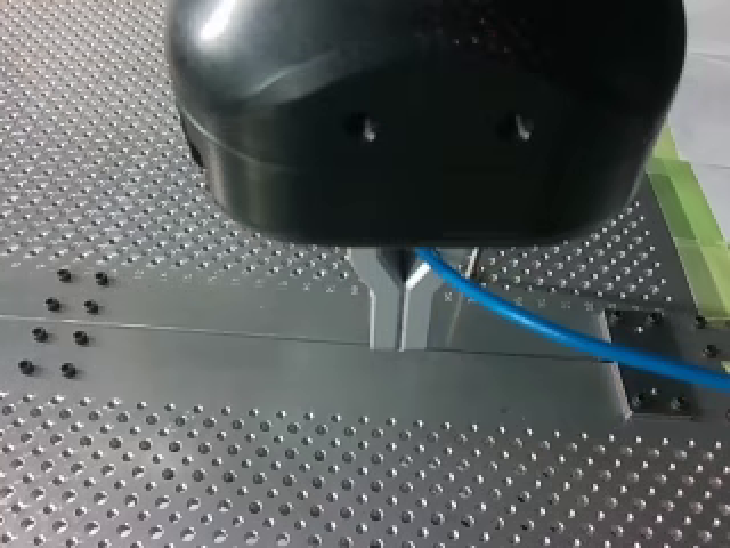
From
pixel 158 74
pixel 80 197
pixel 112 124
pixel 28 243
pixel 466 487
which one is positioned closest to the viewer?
pixel 466 487

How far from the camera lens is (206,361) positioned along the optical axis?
52.1cm

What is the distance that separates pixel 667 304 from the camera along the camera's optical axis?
0.60 meters

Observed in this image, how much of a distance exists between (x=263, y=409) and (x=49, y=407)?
0.15 meters

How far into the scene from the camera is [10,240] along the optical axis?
586 millimetres

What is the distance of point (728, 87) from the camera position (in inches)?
33.90

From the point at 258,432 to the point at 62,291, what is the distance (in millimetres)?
207

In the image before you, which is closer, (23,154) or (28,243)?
(28,243)

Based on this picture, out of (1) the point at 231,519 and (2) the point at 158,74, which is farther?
(2) the point at 158,74

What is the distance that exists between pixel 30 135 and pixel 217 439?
15.41 inches

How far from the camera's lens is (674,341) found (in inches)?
22.53

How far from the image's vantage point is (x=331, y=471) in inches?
18.68

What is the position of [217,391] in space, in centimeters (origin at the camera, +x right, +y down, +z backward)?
(-10.8, 8.6, -50.5)

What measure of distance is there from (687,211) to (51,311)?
1.921 feet

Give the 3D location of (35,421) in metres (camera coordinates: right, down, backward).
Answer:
(-0.229, 0.102, -0.476)

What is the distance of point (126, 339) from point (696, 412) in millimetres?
437

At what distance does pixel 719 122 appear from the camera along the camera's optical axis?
2.634 feet

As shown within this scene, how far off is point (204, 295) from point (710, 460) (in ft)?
1.32

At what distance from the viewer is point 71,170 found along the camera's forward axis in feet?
2.14

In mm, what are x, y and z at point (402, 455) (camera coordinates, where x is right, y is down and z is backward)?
(26, 127, -483)

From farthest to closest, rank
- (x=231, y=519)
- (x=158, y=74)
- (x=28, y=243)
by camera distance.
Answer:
(x=158, y=74)
(x=28, y=243)
(x=231, y=519)

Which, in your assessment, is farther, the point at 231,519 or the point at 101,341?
the point at 101,341

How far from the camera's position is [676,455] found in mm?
503
